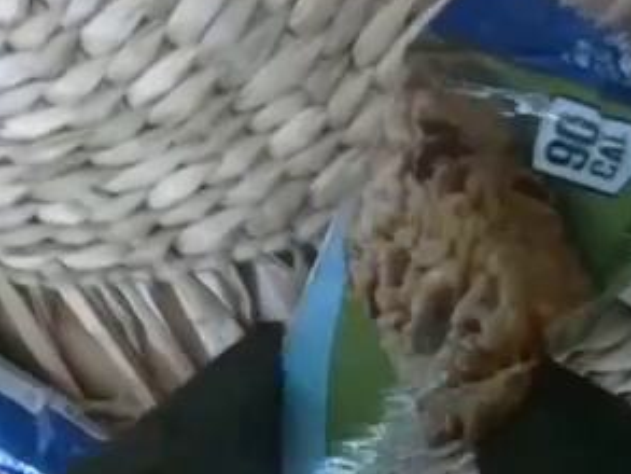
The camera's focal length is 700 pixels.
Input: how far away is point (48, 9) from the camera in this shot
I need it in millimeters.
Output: Looks like 94 mm.
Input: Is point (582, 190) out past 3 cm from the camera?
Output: Yes.
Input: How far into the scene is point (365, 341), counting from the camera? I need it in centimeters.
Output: Roughly 7.7 cm from the viewpoint.
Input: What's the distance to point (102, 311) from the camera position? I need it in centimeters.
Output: About 12.4 cm from the camera.
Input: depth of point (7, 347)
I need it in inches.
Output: The camera is 5.3 in from point (7, 347).
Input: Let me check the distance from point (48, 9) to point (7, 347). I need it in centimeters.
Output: I'd say 6.9 cm.
